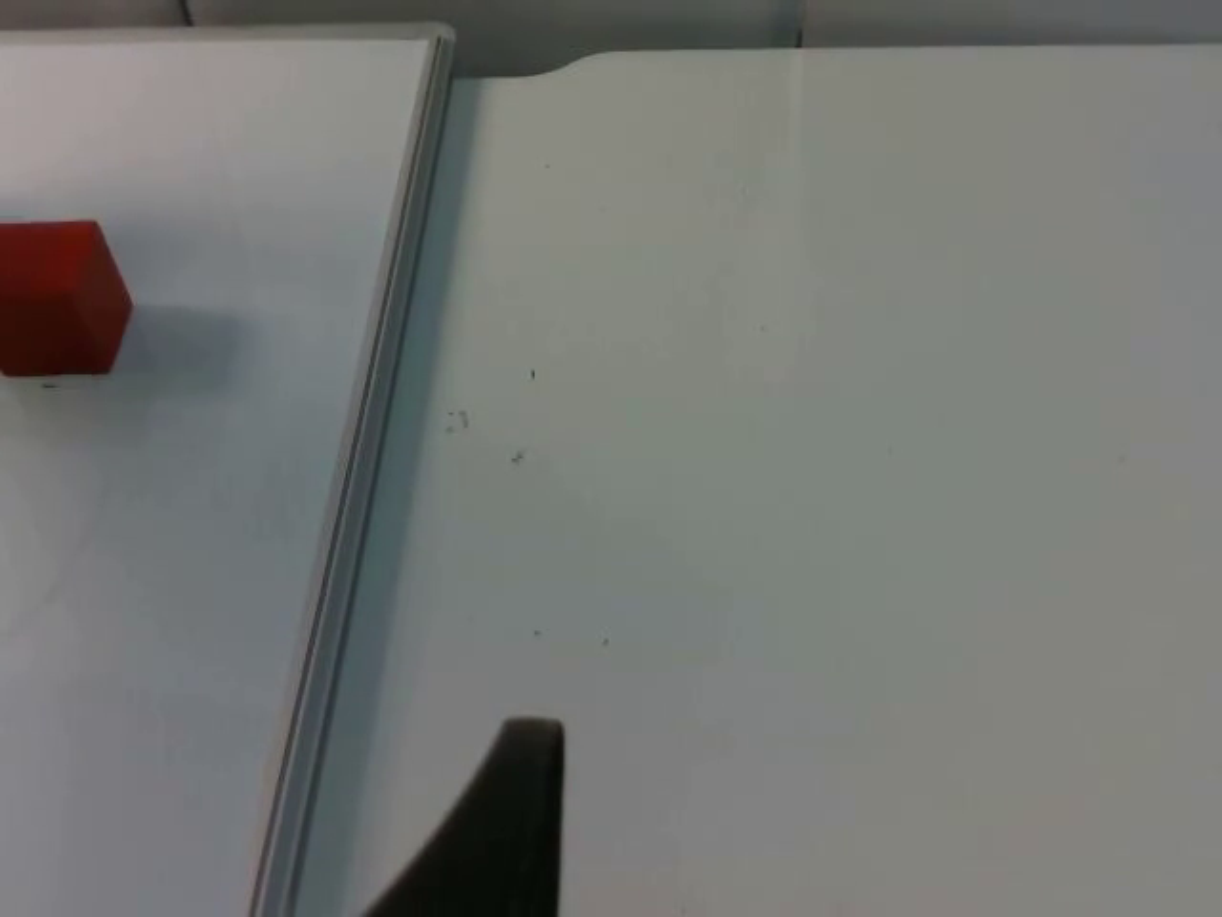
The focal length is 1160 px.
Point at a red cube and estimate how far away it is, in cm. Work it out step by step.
Location: (65, 304)
Opposite edges: (65, 222), (65, 373)
Apparent span = 373 - 222 = 151 px
True span ≈ 6.7 cm
Distance from the camera = focal length × true span / apparent span = 1160 × 6.7 / 151 = 51.5 cm
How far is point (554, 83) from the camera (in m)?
0.710
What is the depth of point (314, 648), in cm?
44.5
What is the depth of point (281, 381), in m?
0.537
